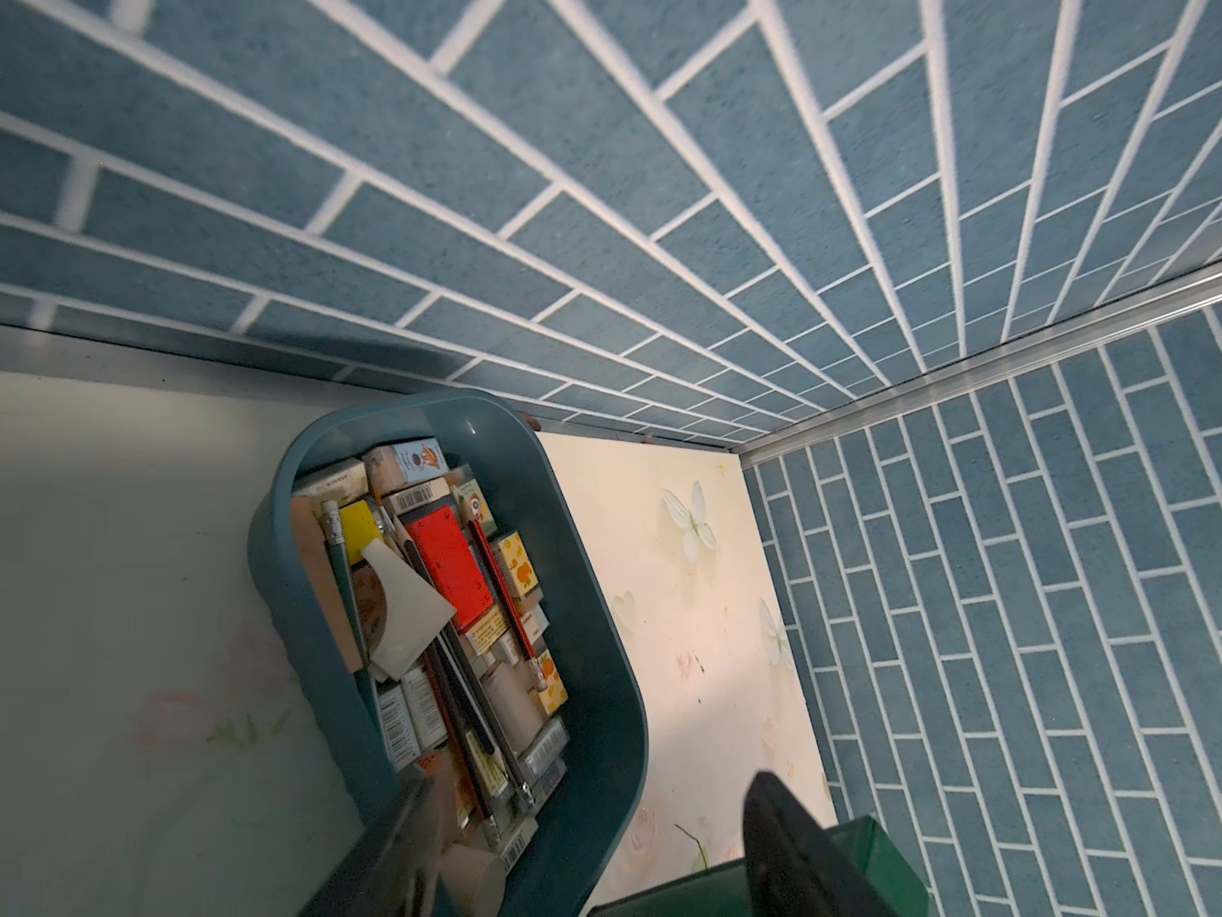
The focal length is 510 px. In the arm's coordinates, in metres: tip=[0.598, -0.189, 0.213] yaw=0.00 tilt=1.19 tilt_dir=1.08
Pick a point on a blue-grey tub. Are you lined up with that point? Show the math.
Blue-grey tub: at (590, 674)
Spot straight below the gripper: (215, 785)
Error right in the picture ≈ 0.190 m
Error up in the picture ≈ 0.060 m
Picture right, in the arm's axes = (cos(yaw), sin(yaw)) = (cos(0.00), sin(0.00)) = (1.000, 0.000)
Picture up, in the arm's axes = (-sin(yaw), cos(yaw)) = (0.000, 1.000)
Move = error right * picture right + error up * picture up = 0.190 * (1.000, 0.000) + 0.060 * (0.000, 1.000) = (0.190, 0.060) m
New position = tip + move = (0.598, -0.189) + (0.190, 0.060) = (0.788, -0.129) m
Length of the move = sqrt(0.190^2 + 0.060^2) = 0.199 m
Lined up (within 0.02 m)? 0.199 >= 0.02, so no
